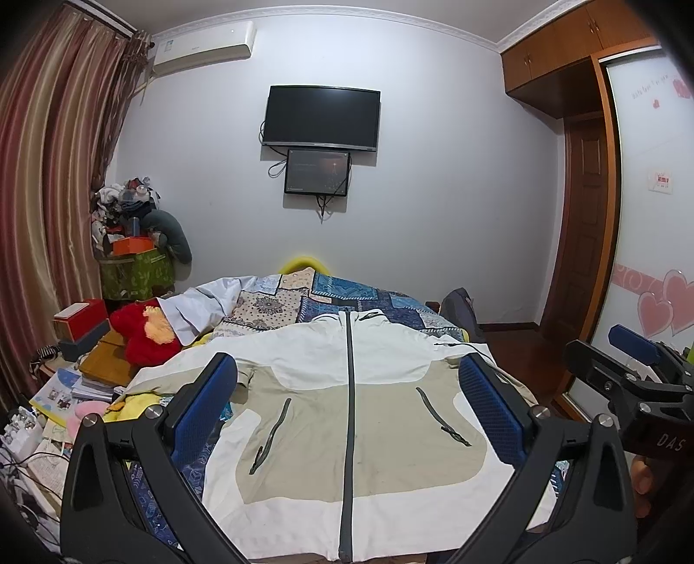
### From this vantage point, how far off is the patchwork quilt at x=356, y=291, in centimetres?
104.2 cm

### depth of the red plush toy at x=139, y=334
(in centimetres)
54.7 cm

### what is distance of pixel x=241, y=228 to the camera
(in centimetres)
166.8 cm

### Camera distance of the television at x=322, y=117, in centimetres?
144.5 cm

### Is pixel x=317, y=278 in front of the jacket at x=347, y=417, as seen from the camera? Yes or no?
No

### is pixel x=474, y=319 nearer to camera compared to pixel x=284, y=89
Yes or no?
No

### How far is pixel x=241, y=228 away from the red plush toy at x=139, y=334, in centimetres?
123.3 cm

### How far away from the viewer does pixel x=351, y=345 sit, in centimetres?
64.1 cm

